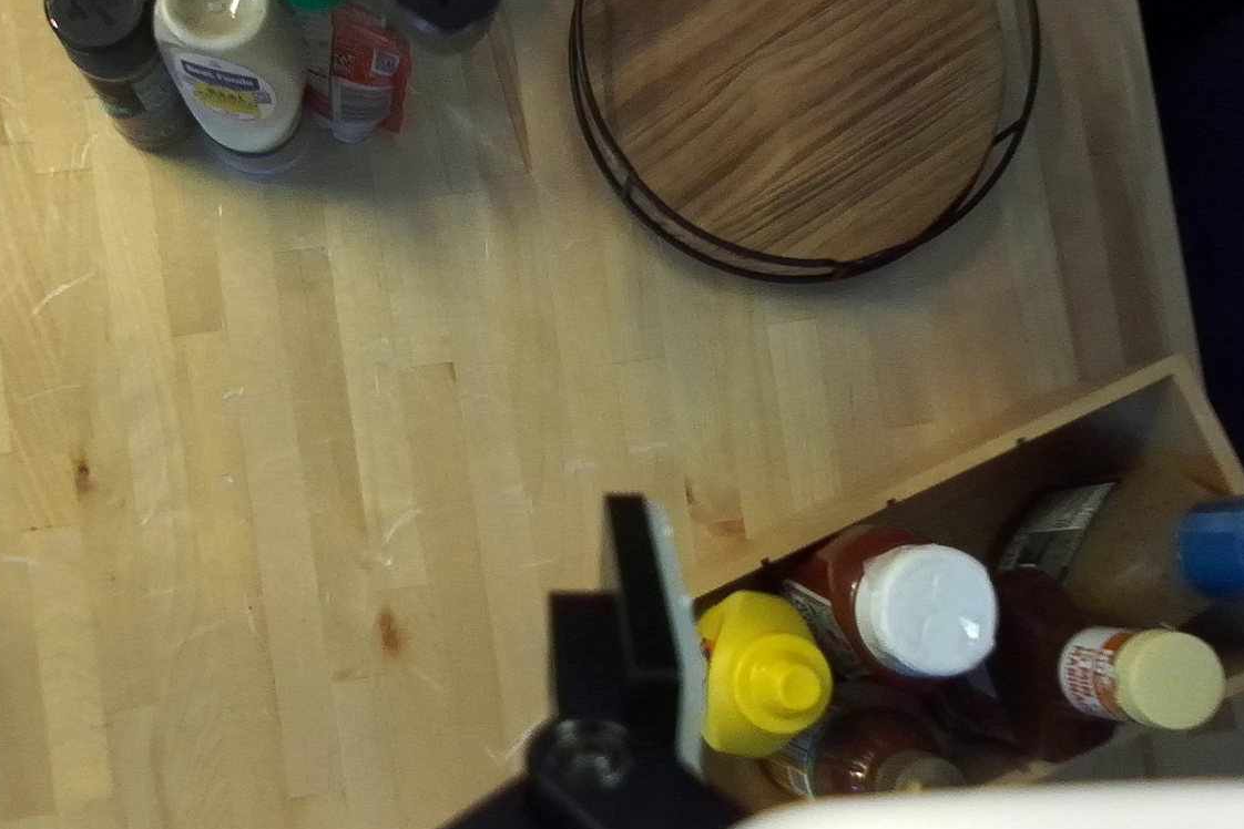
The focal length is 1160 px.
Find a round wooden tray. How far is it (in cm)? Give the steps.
Position in the image: (808, 99)
Edges: (577, 111), (1029, 111)
Span in pixels = 1029 - 577 = 452 px
True span ≈ 24.1 cm
Depth = focal length * true span / span in pixels = 1160 * 24.1 / 452 = 61.8 cm
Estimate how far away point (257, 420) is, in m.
0.596
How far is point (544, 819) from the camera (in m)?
0.113
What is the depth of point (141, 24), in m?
0.494
